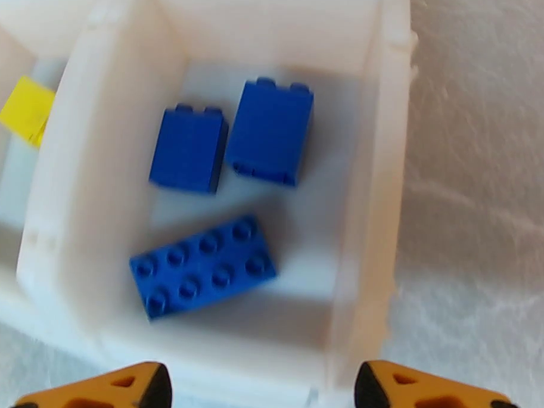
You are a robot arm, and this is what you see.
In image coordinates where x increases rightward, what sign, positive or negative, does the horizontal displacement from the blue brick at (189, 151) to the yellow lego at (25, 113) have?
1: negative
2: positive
1: negative

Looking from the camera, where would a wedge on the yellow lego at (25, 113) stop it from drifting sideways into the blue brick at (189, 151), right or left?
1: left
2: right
2: right

